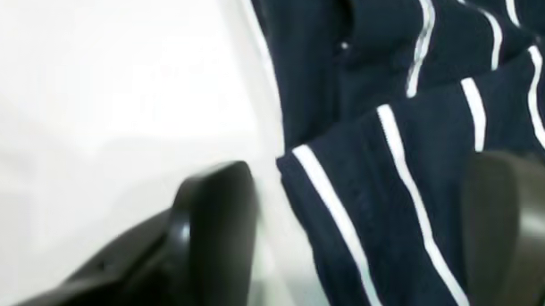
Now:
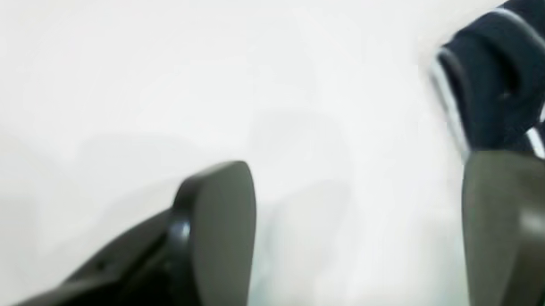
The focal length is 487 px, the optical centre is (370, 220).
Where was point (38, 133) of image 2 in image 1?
out of view
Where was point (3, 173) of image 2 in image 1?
out of view
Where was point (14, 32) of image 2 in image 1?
out of view
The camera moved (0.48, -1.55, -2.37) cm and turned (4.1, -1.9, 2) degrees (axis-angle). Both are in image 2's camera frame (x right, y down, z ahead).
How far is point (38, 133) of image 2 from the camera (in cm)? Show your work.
Match in image 1: out of view, so can't triangulate
Estimated depth ~ 13.5 cm
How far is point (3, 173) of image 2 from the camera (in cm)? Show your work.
Match in image 1: out of view, so can't triangulate
Estimated depth ~ 13.3 cm
